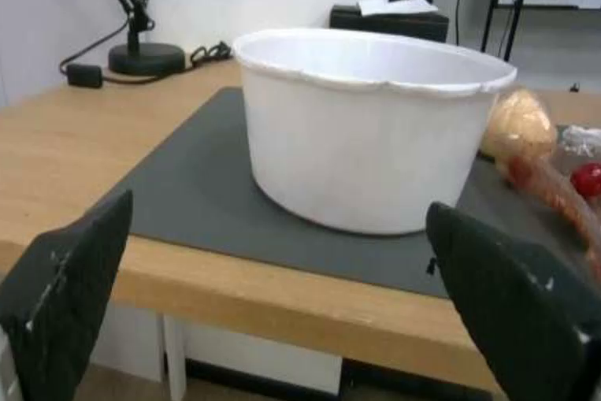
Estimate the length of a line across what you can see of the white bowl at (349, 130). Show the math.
Physical size ≈ 17.5 cm
Endpoints: (247, 120), (478, 144)
Apparent size = √((478 − 247)² + (144 − 120)²) = 232 px
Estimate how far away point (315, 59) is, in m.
0.434
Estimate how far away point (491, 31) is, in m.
2.445
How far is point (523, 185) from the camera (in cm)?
35.2
